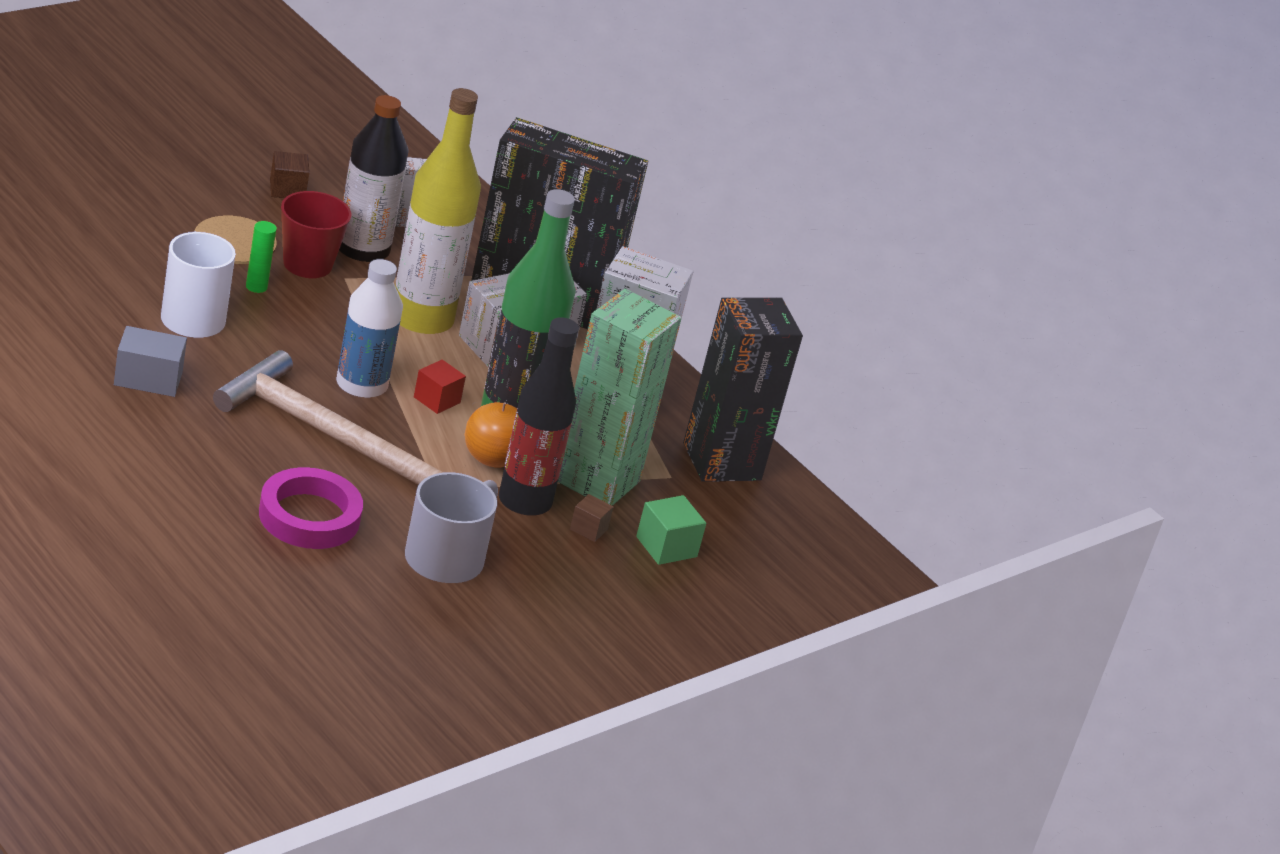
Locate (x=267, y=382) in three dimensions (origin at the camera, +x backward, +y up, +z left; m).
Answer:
(-3.125, 0.049, 0.411)

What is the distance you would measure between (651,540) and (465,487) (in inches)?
8.54

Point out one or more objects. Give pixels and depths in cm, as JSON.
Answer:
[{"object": "cube", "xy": [439, 386], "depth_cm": 316.5}]

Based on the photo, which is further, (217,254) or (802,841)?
(217,254)

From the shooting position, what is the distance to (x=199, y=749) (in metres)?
2.675

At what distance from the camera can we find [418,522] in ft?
9.597

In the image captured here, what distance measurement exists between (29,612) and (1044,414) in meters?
2.438

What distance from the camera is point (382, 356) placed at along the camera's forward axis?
315.5 cm

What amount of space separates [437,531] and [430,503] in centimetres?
7.3

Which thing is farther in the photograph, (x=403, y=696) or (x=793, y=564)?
(x=793, y=564)

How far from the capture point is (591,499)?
10.036 ft

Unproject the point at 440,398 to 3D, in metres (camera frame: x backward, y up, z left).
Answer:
(-3.171, 0.032, 0.223)

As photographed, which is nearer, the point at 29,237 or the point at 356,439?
the point at 356,439

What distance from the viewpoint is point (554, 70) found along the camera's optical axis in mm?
5466

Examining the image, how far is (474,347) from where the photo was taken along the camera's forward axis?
10.802ft

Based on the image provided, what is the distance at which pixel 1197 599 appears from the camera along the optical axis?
14.753 feet

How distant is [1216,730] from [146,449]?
1894 mm

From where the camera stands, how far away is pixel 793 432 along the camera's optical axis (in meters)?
4.643
